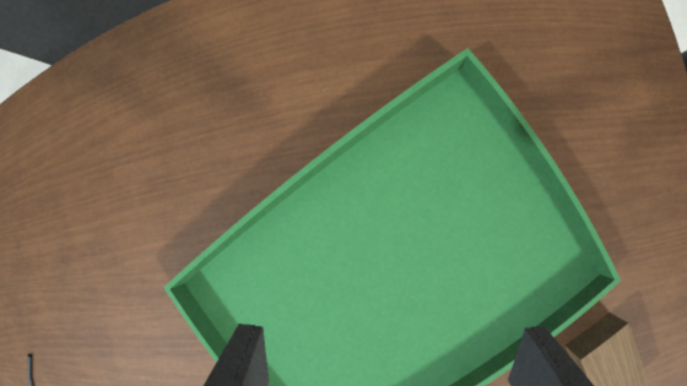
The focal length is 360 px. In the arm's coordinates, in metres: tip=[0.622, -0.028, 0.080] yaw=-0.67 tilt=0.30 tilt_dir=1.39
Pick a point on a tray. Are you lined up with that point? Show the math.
Tray: at (400, 267)
Where the gripper would land: (398, 270)
Error right in the picture ≈ 0.001 m
Error up in the picture ≈ 0.001 m
Picture right, in the arm's axes = (cos(yaw), sin(yaw)) = (cos(-0.67), sin(-0.67)) = (0.784, -0.621)
Picture up, in the arm's axes = (-sin(yaw), cos(yaw)) = (0.621, 0.784)
Move = error right × picture right + error up × picture up = 0.001 × (0.784, -0.621) + 0.001 × (0.621, 0.784) = (0.001, 0.000) m
Target = tip + move = (0.622, -0.028) + (0.001, 0.000) = (0.623, -0.028) m
Distance to move = √(0.001² + 0.000²) = 0.001 m
Lined up (within 0.02 m)? 0.001 < 0.02, so yes
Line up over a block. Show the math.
Block: at (611, 360)
Where the gripper would land: (398, 270)
Error right in the picture ≈ 0.142 m
Error up in the picture ≈ -0.051 m
Picture right, in the arm's axes = (cos(yaw), sin(yaw)) = (cos(-0.67), sin(-0.67)) = (0.784, -0.621)
Picture up, in the arm's axes = (-sin(yaw), cos(yaw)) = (0.621, 0.784)
Move = error right × picture right + error up × picture up = 0.142 × (0.784, -0.621) + (-0.051) × (0.621, 0.784) = (0.080, -0.128) m
Target = tip + move = (0.622, -0.028) + (0.080, -0.128) = (0.702, -0.156) m
Distance to move = √(0.080² + (-0.128)²) = 0.151 m
Lined up before moving (within 0.02 m)? 0.151 ≥ 0.02, so no
